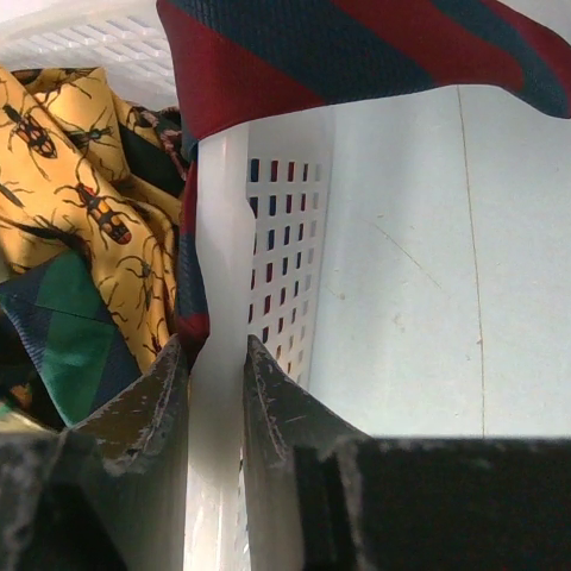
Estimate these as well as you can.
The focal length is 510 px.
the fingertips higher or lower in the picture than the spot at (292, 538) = higher
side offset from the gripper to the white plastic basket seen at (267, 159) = right by 14 mm
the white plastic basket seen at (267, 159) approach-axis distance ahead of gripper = 32 mm
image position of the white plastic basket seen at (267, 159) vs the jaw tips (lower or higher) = higher
